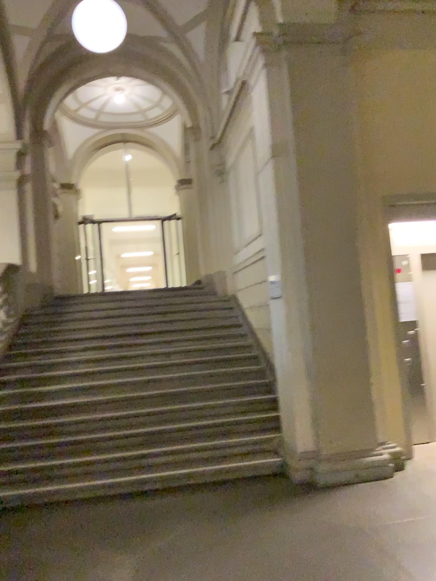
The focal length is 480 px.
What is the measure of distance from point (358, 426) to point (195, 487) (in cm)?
163

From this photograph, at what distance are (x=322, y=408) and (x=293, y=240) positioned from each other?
159 cm

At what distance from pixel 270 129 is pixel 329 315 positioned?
1928 millimetres

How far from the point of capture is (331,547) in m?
3.19

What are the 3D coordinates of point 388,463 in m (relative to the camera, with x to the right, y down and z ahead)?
(1.56, 1.60, 4.46)

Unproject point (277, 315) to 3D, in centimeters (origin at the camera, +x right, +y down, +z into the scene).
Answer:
(57, 26, 478)

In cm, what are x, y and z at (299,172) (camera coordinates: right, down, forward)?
(77, -111, 463)

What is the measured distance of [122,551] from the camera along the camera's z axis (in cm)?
335

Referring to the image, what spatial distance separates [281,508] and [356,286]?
2.10 metres

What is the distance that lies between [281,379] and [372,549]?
1.87 meters

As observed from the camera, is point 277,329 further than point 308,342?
Yes

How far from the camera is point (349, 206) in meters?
4.67

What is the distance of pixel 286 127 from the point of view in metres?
4.71

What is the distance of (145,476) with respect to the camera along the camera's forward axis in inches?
182

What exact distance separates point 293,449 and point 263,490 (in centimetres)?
49

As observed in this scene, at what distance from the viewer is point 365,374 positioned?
4578mm

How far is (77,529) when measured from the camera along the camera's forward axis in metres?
3.78

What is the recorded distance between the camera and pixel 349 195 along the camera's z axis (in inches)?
185

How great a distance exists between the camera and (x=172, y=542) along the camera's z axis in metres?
3.43
